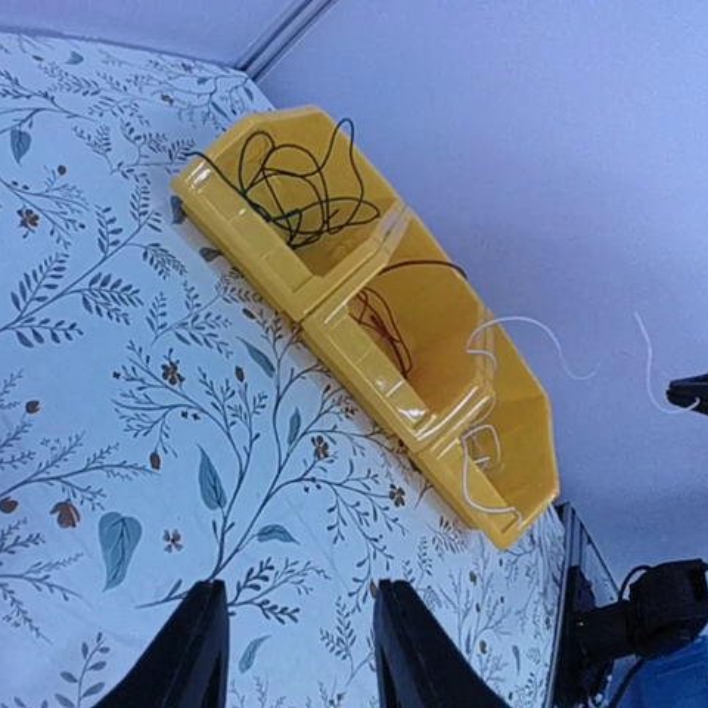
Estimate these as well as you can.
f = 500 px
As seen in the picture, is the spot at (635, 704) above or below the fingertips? below
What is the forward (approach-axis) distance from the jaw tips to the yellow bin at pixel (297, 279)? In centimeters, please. 23.4 cm
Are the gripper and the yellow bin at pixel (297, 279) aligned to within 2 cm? yes
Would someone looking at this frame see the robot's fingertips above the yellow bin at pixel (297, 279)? no
